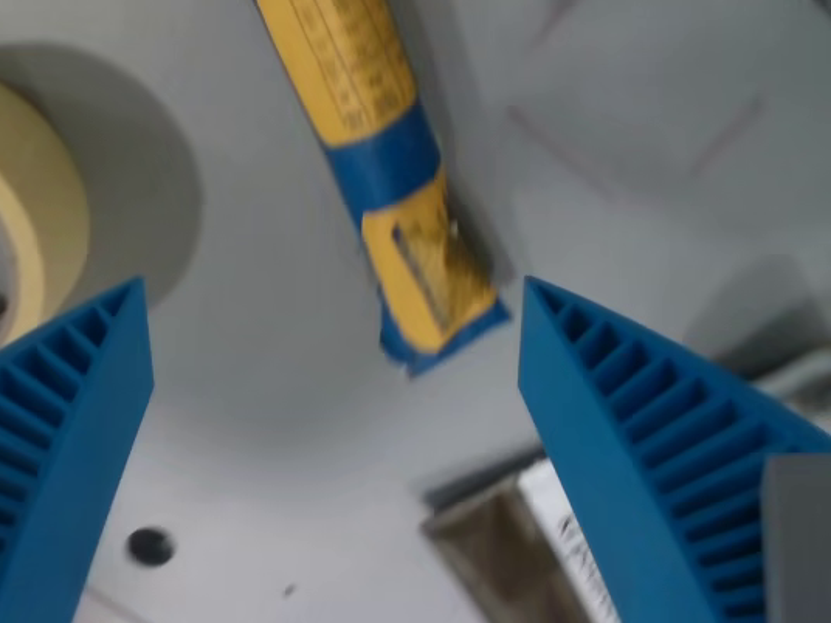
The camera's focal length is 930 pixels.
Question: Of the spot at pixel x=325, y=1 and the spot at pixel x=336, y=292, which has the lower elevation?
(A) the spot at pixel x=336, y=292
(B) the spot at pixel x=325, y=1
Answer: (A)

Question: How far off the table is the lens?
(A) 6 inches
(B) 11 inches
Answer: (B)

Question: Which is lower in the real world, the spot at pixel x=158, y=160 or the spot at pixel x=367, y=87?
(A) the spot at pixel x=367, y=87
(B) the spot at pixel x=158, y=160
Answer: (B)

